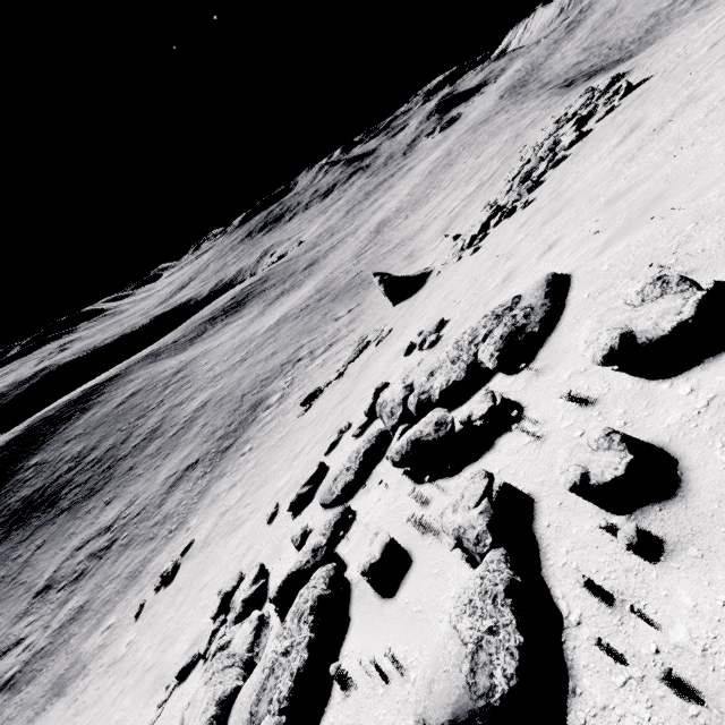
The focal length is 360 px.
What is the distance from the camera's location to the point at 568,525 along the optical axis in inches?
98.7

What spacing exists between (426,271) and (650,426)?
18770mm

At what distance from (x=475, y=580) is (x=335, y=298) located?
30.5 m

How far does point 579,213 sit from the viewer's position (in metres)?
7.50

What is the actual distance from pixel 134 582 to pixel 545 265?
66.8 feet

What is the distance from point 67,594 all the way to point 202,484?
9884 mm

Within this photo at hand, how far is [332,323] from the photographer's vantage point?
2761 centimetres

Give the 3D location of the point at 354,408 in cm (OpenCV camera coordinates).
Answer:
(-27, 145, 1148)

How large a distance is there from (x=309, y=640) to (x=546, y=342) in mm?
4302

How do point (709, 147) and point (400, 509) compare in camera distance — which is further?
point (709, 147)

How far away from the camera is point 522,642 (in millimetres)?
2025

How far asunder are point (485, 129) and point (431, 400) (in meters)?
62.8

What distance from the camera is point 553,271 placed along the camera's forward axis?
6.19 m

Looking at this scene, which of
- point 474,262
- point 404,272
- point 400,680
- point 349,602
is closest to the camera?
point 400,680

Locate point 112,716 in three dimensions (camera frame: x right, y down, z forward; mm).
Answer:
(-5981, 8476, 8680)

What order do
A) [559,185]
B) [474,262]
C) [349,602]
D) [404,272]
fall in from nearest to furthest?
[349,602], [559,185], [474,262], [404,272]

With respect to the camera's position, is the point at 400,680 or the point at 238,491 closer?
the point at 400,680

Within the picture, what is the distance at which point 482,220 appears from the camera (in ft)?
52.2

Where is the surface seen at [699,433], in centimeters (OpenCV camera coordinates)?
(206, 43, 221)

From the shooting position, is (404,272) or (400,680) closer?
(400,680)

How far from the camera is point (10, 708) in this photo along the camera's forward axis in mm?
15039

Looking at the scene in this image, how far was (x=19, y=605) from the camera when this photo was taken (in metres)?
22.1

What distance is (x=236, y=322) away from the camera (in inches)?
2212
